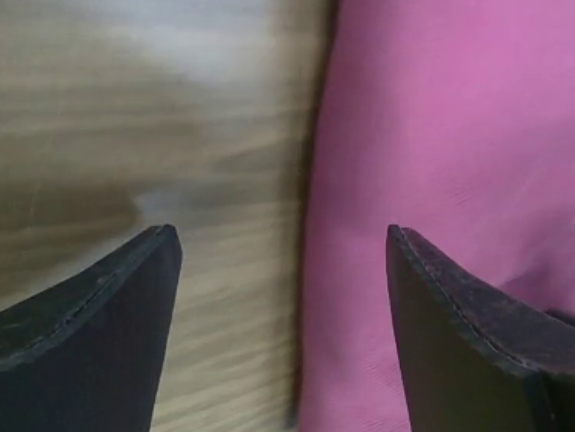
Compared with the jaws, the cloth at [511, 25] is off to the right.
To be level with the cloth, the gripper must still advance 59 millimetres.
